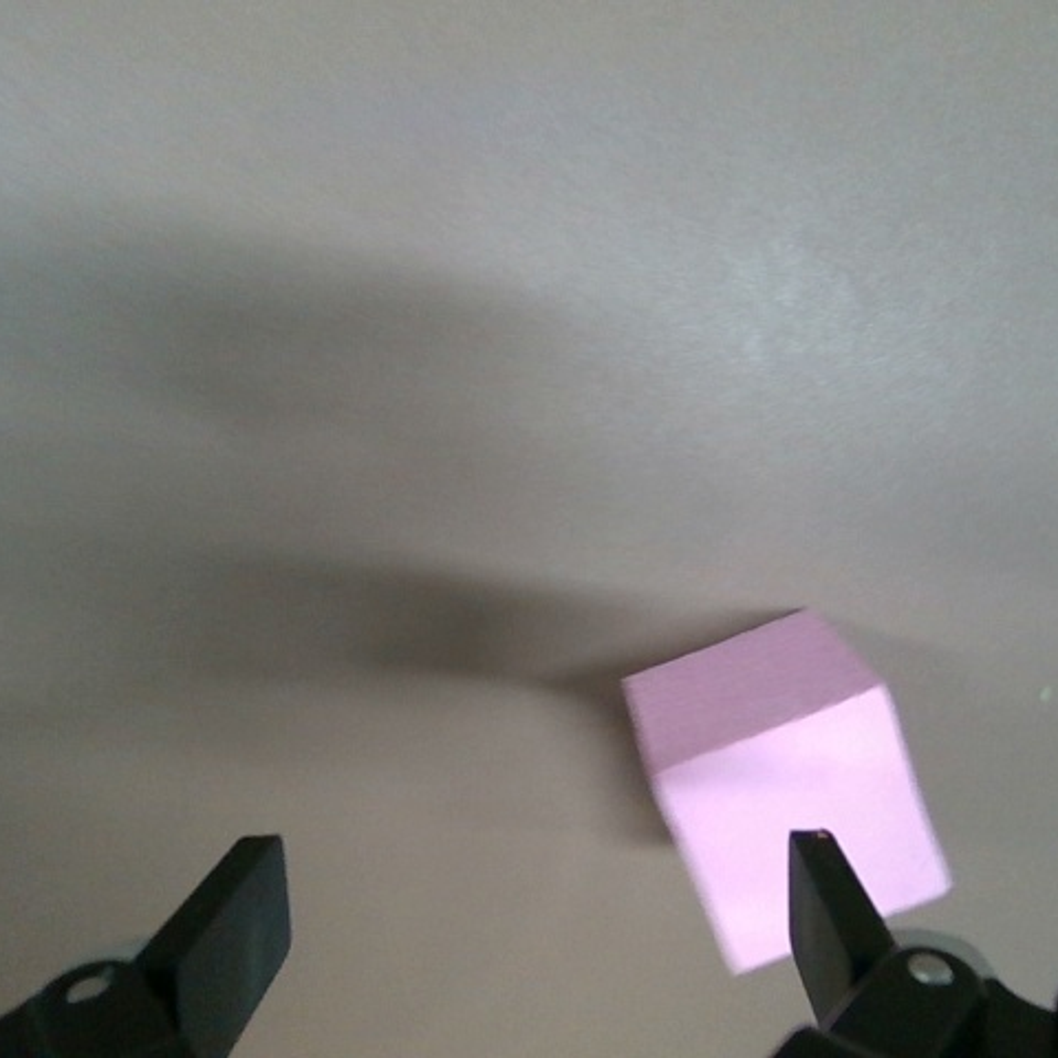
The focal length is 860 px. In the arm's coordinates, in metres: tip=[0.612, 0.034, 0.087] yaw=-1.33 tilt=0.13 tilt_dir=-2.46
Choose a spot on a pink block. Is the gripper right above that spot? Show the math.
Pink block: at (770, 737)
Spot straight below the gripper: (539, 662)
Offset right in the image: about 0.053 m
Offset up in the image: about 0.003 m
Image right, in the arm's axes = (cos(yaw), sin(yaw)) = (cos(-1.33), sin(-1.33)) = (0.238, -0.971)
Image up, in the arm's axes = (-sin(yaw), cos(yaw)) = (0.971, 0.238)
Move = offset right * image right + offset up * image up = 0.053 * (0.238, -0.971) + 0.003 * (0.971, 0.238) = (0.016, -0.051) m
Goal = tip + move = (0.612, 0.034) + (0.016, -0.051) = (0.628, -0.017) m
Length of the move = sqrt(0.016^2 + (-0.051)^2) = 0.053 m
Lined up (within 0.02 m)? 0.053 >= 0.02, so no
